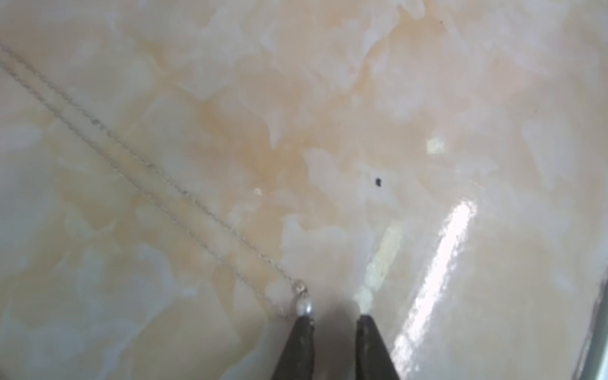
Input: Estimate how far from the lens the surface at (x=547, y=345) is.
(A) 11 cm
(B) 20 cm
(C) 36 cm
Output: A
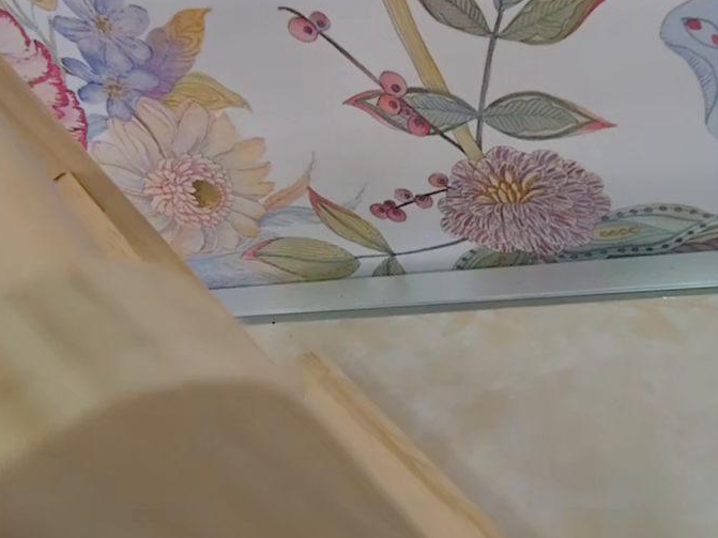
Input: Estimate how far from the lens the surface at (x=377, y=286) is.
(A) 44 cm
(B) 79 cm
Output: A
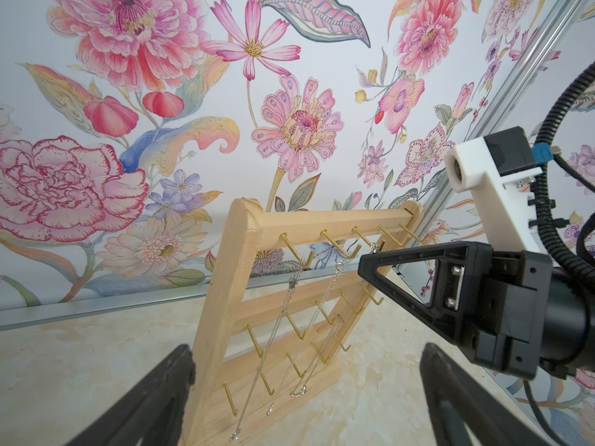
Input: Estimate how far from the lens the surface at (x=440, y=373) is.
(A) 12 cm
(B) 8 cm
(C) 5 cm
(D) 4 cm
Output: B
